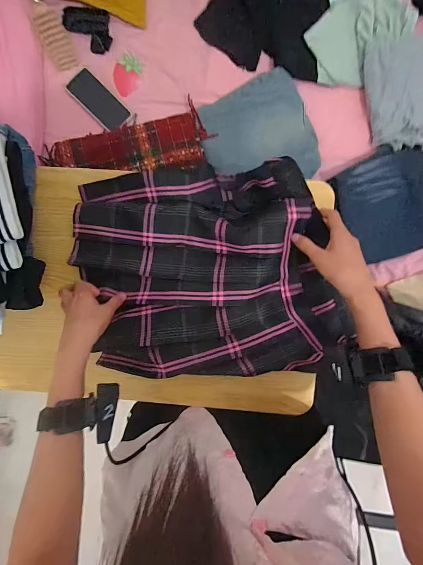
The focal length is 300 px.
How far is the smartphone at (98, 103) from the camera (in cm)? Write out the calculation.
Opposite edges: (73, 76), (122, 125)
True span parallel to the image plane ~ 17.8 cm
Apparent span = sqrt((122 - 73)**2 + (125 - 76)**2) = 69 px
Distance = focal length * true span / apparent span = 300 * 17.8 / 69 = 77.4 cm
